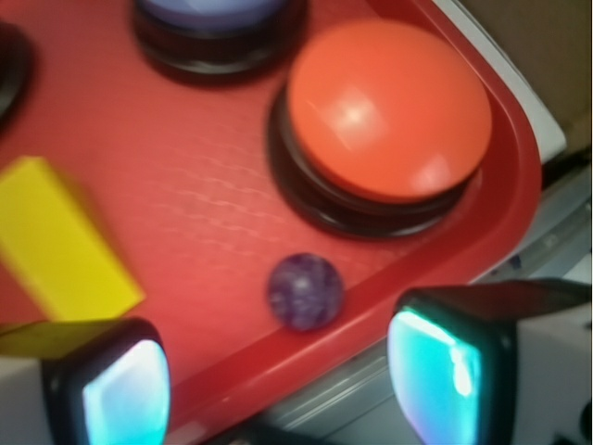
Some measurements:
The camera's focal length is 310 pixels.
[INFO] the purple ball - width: 2.5 centimetres.
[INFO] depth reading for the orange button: 10.0 centimetres.
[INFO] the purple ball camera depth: 9.7 centimetres.
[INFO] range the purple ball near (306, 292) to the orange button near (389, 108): 6.6 centimetres.
